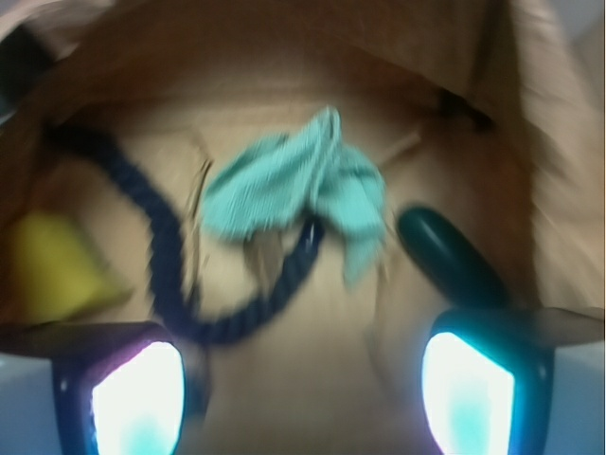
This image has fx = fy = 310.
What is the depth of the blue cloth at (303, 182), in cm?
16.4
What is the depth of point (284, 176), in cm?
14.8
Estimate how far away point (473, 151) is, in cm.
17.8
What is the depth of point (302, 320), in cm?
17.3
